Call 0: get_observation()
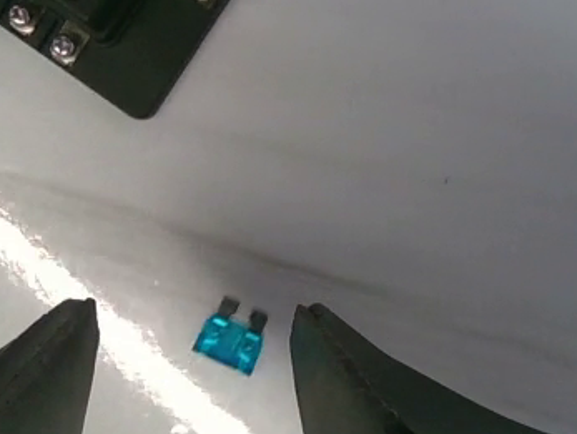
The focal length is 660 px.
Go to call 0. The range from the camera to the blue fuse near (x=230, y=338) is 8 inches.
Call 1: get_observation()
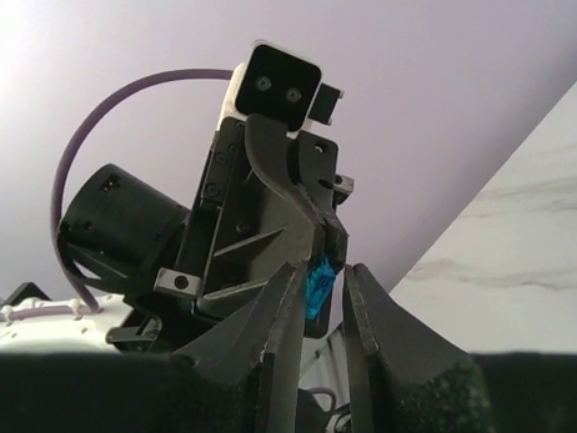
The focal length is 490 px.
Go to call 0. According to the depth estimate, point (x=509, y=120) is 7 inches from the camera.
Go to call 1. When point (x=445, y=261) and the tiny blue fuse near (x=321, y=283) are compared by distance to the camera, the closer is the tiny blue fuse near (x=321, y=283).
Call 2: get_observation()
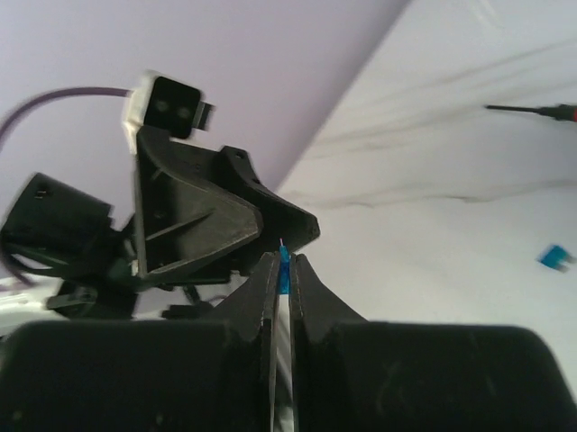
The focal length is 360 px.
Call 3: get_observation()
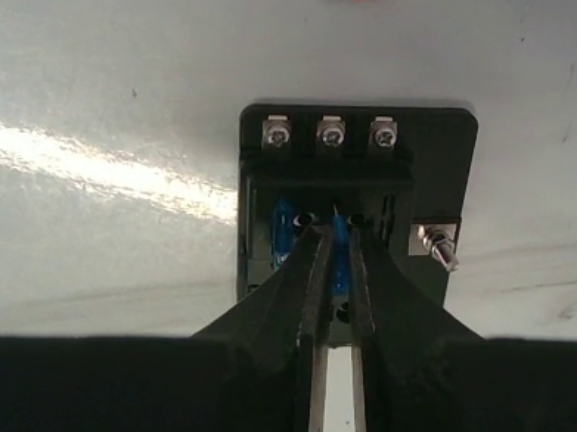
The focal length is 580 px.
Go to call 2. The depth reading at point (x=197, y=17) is 23 inches.
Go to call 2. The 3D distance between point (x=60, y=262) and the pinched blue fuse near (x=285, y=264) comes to 8 inches.
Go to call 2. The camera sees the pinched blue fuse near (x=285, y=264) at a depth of 5 inches.
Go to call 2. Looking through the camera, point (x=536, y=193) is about 13 inches away.
